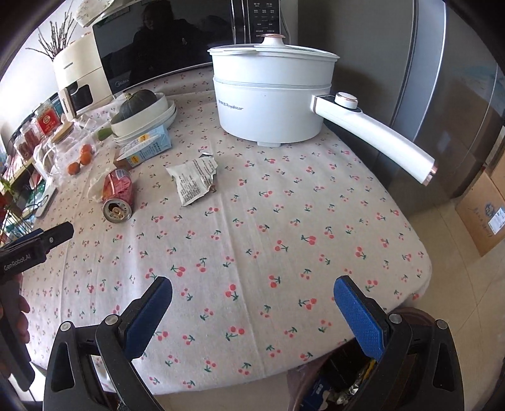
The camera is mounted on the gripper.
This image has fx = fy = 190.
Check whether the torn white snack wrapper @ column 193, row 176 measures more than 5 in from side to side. nope
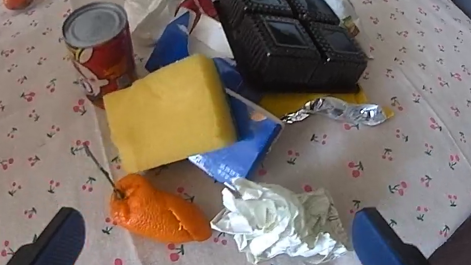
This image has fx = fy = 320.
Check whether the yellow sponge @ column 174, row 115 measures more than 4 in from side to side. nope
